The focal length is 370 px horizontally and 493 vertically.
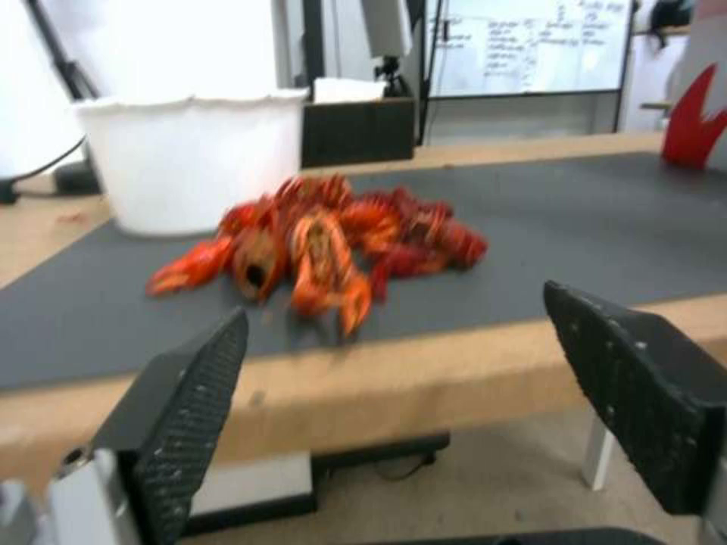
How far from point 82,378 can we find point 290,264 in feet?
0.388

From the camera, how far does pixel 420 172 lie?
1.777ft

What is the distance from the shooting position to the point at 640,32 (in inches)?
104.18

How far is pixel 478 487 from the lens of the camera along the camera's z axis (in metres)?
1.084

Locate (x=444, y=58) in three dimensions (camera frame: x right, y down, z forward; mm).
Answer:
(551, -1108, 2499)

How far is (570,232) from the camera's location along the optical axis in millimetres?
300

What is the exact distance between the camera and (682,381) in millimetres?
70

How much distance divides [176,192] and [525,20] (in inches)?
112.26

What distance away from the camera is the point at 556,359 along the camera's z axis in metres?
0.168

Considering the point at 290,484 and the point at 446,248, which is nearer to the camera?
the point at 446,248

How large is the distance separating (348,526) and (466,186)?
0.835m

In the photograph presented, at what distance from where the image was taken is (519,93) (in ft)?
8.741

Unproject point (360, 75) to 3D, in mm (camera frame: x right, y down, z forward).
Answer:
(-22, -996, 2440)

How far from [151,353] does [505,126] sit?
327.6 centimetres

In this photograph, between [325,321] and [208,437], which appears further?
[325,321]

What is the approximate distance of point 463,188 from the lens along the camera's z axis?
44.6 cm

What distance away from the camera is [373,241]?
0.250 m

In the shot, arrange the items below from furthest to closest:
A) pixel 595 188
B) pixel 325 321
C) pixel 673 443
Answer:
1. pixel 595 188
2. pixel 325 321
3. pixel 673 443

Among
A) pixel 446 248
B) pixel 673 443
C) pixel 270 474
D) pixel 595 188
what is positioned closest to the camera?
pixel 673 443

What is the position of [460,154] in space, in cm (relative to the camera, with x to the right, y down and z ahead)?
(17.6, -16.3, 66.2)

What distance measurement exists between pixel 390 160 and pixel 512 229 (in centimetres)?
36.8

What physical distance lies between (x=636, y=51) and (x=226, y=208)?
3.418 metres

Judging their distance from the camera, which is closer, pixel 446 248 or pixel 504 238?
pixel 446 248
